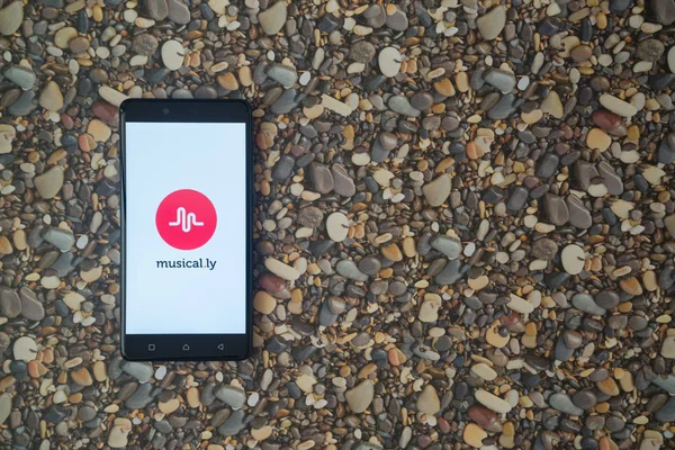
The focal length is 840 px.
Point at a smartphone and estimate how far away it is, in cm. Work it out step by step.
Location: (185, 230)
Edges: (185, 101), (187, 358)
Apparent span = √((187 − 185)² + (358 − 101)²) = 257 px
Real span ≈ 15.0 cm
Distance from the camera = focal length × real span / apparent span = 840 × 15.0 / 257 = 49.0 cm
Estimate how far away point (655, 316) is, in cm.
49.3
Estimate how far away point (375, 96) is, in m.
0.49
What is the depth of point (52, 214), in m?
0.49
